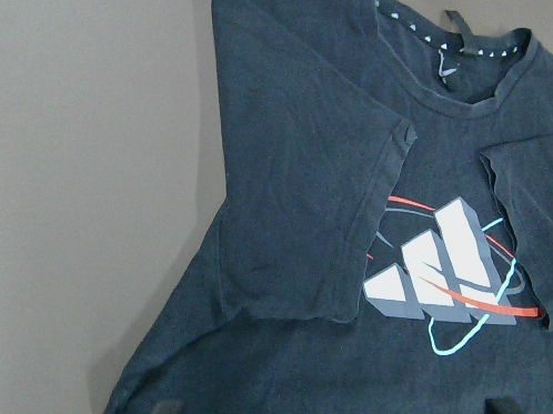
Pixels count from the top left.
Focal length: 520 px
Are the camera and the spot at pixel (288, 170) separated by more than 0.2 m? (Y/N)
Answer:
Y
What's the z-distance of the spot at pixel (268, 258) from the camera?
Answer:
0.363 m
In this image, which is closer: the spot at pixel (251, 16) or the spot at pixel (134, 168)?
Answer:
the spot at pixel (134, 168)
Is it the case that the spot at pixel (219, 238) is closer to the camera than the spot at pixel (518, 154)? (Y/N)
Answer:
Y
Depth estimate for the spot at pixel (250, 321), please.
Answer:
0.343 m
